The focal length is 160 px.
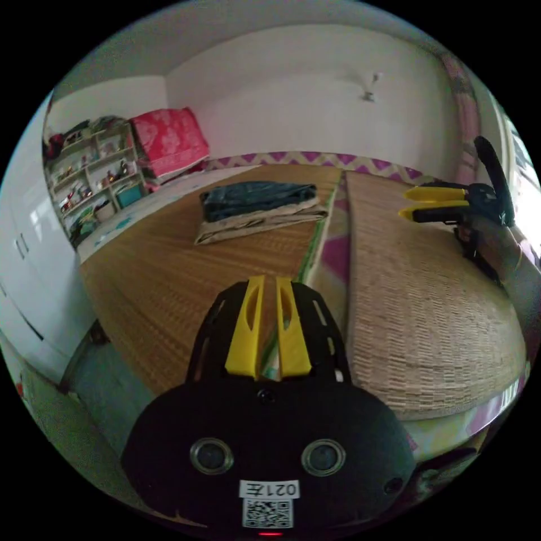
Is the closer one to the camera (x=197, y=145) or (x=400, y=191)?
(x=400, y=191)

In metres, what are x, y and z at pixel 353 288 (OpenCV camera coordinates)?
(0.170, 0.028, 0.320)

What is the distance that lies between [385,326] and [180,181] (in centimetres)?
221.3

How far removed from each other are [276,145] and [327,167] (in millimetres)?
670

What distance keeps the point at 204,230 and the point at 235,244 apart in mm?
106

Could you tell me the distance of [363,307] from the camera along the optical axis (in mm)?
278

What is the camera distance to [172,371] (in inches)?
8.04

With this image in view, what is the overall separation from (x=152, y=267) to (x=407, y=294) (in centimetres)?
66.9

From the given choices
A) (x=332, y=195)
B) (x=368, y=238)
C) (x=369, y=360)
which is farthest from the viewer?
(x=332, y=195)

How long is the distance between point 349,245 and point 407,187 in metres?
1.393

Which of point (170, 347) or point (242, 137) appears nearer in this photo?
point (170, 347)

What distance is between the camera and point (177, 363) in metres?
0.214

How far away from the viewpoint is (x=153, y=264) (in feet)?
1.316

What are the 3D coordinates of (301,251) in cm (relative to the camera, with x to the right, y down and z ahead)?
(6.9, -6.1, 39.4)

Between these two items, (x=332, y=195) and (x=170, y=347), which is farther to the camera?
(x=332, y=195)

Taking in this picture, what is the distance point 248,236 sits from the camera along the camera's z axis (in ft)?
1.482

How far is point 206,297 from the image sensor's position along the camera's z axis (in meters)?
0.304

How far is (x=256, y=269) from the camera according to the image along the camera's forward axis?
1.156ft

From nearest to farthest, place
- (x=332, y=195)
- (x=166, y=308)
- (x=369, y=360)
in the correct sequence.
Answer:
(x=369, y=360) → (x=166, y=308) → (x=332, y=195)

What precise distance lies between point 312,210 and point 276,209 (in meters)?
0.122

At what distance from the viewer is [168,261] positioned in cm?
40.2

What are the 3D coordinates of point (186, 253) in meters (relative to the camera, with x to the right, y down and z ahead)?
(-0.251, -0.064, 0.416)

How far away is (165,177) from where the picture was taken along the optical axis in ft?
4.694
